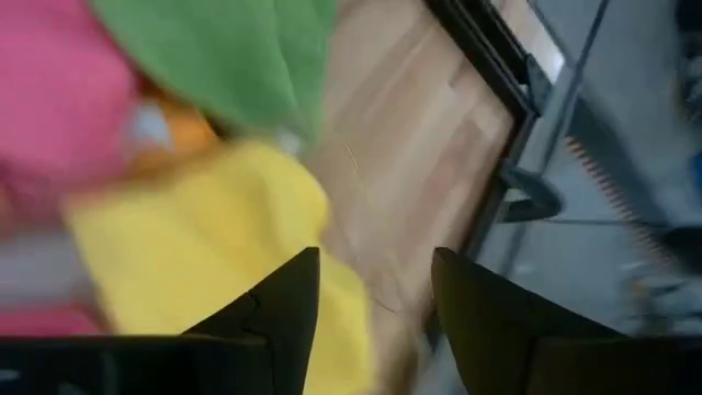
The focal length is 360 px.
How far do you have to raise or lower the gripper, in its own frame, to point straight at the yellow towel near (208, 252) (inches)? Move the gripper 1.3 inches down.
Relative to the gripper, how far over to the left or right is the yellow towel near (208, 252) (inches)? Close to 3.2 inches to the left.
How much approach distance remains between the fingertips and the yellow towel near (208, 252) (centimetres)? I'd say 6.4 centimetres.
